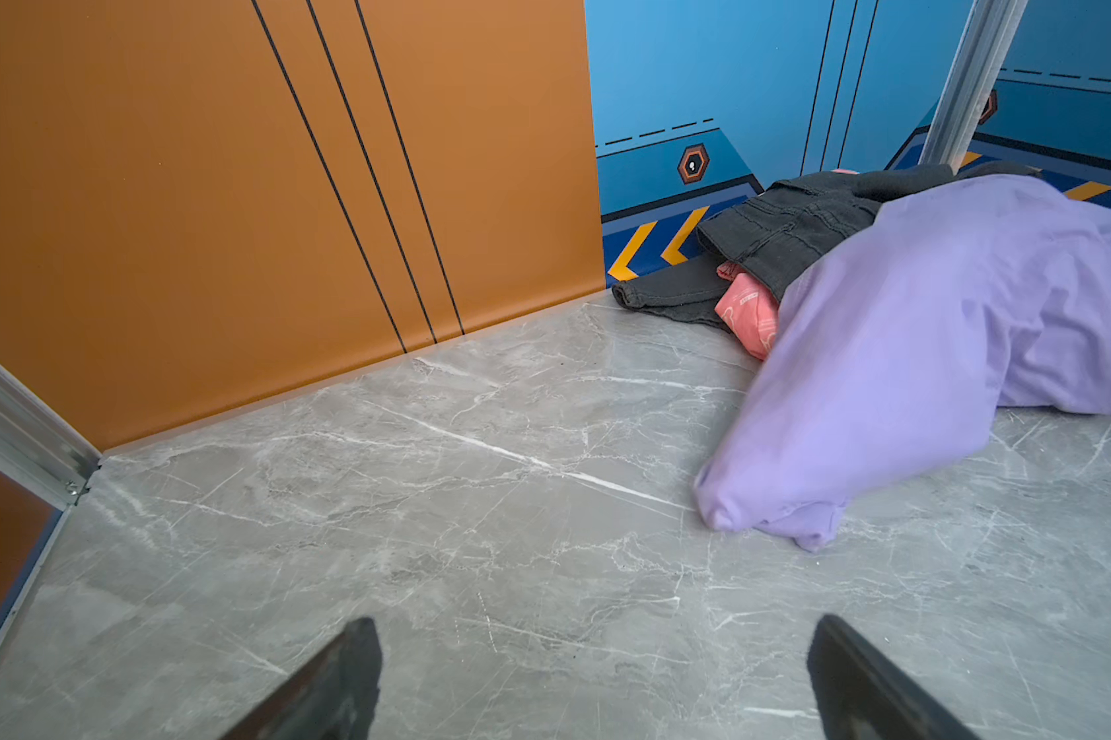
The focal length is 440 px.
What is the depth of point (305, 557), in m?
0.340
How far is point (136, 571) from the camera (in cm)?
34.4
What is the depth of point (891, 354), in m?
0.307
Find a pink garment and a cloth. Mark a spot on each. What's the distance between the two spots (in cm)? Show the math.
Pink garment: pixel (748, 303), depth ≈ 43.6 cm
Cloth: pixel (999, 295), depth ≈ 31.7 cm
Gap across the image ≈ 14.2 cm
Depth gap = 43.6 − 31.7 = 11.9 cm
Total distance = √(gap across the image² + depth gap²) = √(14.2² + 11.9²) = 18.5 cm
